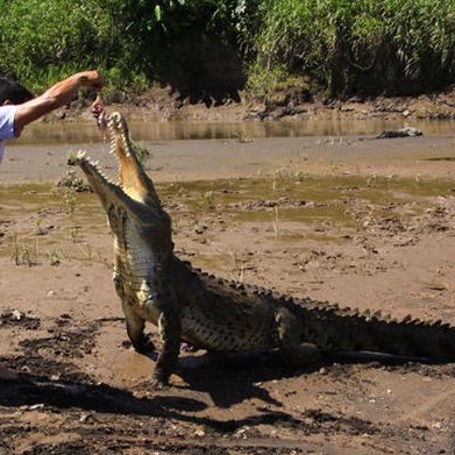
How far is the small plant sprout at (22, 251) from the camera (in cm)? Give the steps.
Opposite edges: (18, 235), (18, 265)
Actual span ≈ 22.5 cm
Apparent span = 265 - 235 = 30 px
Focal length ≈ 990 px
Distance = focal length × actual span / apparent span = 990 × 22.5 / 30 = 742.5 cm
